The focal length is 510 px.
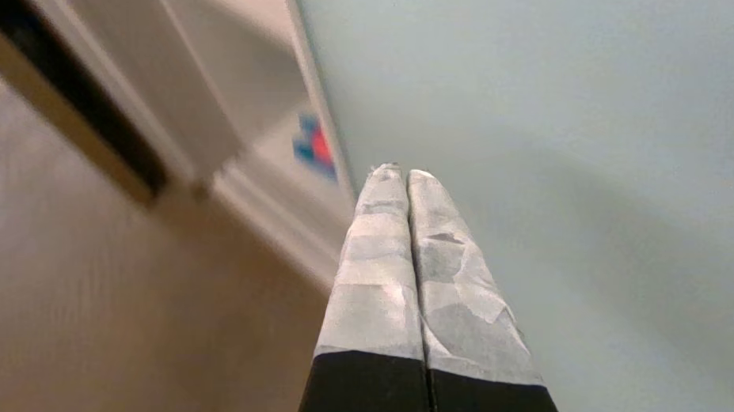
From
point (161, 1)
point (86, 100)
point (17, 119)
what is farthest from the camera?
point (17, 119)

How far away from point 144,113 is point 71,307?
460 mm

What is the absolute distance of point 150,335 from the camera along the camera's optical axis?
0.973 metres

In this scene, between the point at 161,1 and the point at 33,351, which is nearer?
the point at 161,1

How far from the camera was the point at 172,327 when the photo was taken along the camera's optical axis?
0.975 meters

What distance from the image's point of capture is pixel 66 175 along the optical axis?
3.972ft

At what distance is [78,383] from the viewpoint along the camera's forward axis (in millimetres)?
942

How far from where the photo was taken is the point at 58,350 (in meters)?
0.981

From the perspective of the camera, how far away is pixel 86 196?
1168 mm

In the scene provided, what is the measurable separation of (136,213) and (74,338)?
0.938ft

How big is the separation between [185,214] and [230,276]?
0.641 feet

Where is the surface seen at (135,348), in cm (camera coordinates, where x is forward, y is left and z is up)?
(96.4, 44.5, -27.5)

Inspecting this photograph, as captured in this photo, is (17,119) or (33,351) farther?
(17,119)

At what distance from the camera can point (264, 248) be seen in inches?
40.76

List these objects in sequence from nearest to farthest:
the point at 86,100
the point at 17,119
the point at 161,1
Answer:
the point at 161,1 < the point at 86,100 < the point at 17,119

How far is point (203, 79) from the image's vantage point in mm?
868

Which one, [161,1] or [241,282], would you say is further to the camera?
[241,282]

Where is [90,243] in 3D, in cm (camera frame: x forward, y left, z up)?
(110.0, 60.7, -8.2)

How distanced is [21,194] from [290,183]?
2.315 feet

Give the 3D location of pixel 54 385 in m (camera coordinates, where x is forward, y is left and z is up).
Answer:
(0.947, 0.597, -0.343)

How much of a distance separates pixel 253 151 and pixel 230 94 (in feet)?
0.531

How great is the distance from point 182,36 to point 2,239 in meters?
0.729

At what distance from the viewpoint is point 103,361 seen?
0.958 meters
